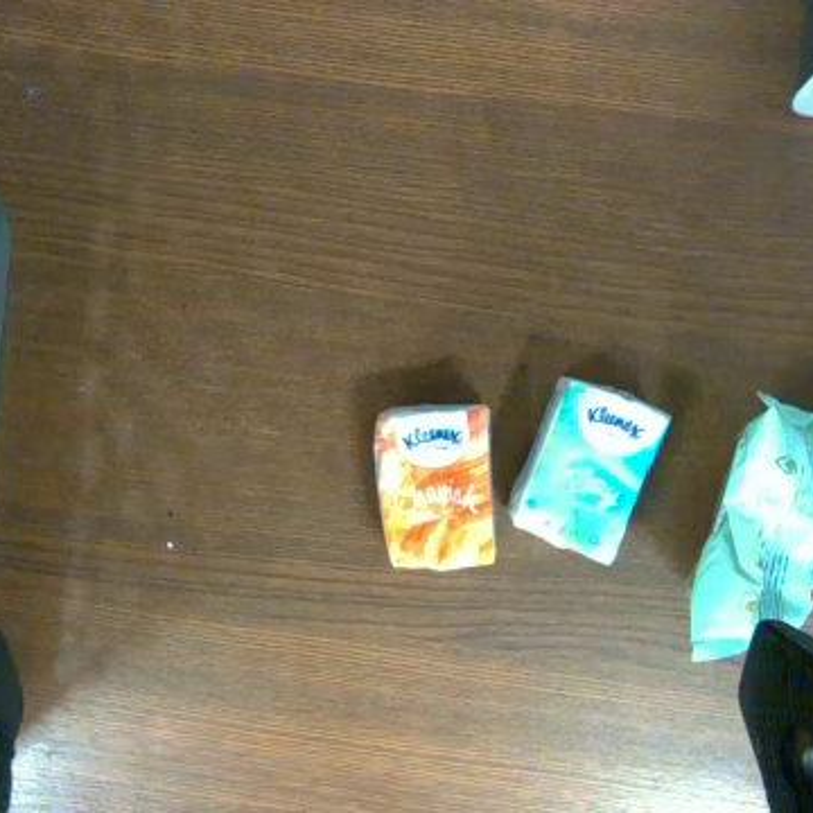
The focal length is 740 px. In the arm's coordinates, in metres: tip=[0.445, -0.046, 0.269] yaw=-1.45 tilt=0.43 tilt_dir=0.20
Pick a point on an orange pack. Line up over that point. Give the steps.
Orange pack: pixel (432, 439)
Going straight down, the gripper lands at: (405, 467)
Offset right in the image ≈ 0.012 m
Offset up in the image ≈ 0.014 m
Image right, in the arm's axes = (cos(yaw), sin(yaw)) = (cos(-1.45), sin(-1.45)) = (0.121, -0.993)
Image up, in the arm's axes = (-sin(yaw), cos(yaw)) = (0.993, 0.121)
Move = offset right × image right + offset up × image up = 0.012 × (0.121, -0.993) + 0.014 × (0.993, 0.121) = (0.015, -0.010) m
Goal = tip + move = (0.445, -0.046) + (0.015, -0.010) = (0.460, -0.056) m
Length of the move = √(0.015² + (-0.010)²) = 0.018 m
Lined up before moving (within 0.02 m)? 0.018 < 0.02, so yes
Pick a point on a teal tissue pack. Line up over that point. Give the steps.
Teal tissue pack: pixel (601, 430)
Going straight down, the gripper lands at: (405, 467)
Offset right in the image ≈ 0.090 m
Offset up in the image ≈ 0.018 m
Image right, in the arm's axes = (cos(yaw), sin(yaw)) = (cos(-1.45), sin(-1.45)) = (0.121, -0.993)
Image up, in the arm's axes = (-sin(yaw), cos(yaw)) = (0.993, 0.121)
Move = offset right × image right + offset up × image up = 0.090 × (0.121, -0.993) + 0.018 × (0.993, 0.121) = (0.029, -0.087) m
Goal = tip + move = (0.445, -0.046) + (0.029, -0.087) = (0.474, -0.133) m
Length of the move = √(0.029² + (-0.087)²) = 0.092 m
Lined up before moving (within 0.02 m)? 0.092 ≥ 0.02, so no
